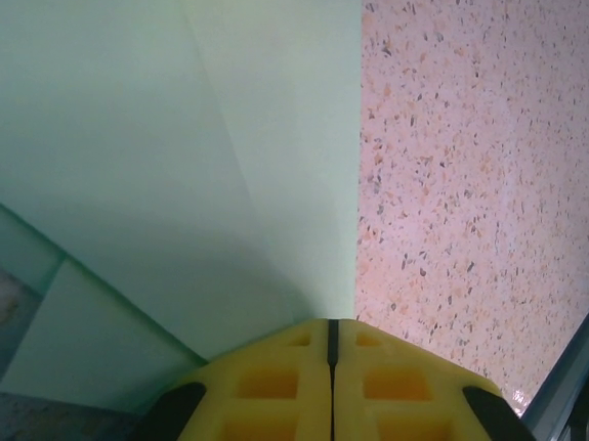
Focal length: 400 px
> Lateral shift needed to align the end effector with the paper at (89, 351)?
Roughly 1.5 inches to the left.
